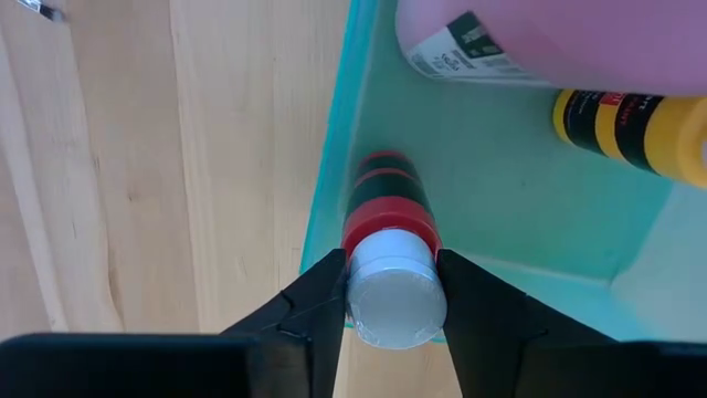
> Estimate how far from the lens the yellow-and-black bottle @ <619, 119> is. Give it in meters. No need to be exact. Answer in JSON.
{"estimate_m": 0.12}
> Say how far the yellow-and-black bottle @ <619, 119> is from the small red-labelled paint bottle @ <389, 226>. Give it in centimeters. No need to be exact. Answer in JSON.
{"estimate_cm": 9}
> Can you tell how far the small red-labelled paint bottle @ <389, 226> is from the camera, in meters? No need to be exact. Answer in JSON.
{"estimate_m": 0.11}
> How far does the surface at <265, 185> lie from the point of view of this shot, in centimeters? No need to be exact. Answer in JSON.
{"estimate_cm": 19}
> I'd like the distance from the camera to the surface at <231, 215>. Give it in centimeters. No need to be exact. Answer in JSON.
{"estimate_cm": 19}
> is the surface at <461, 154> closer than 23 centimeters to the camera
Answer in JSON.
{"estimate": true}
